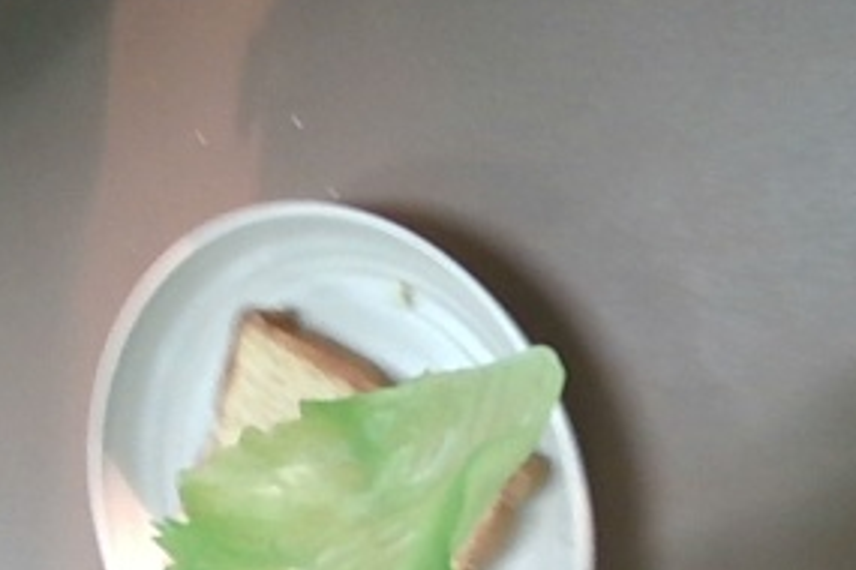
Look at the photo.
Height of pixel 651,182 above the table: 0 mm
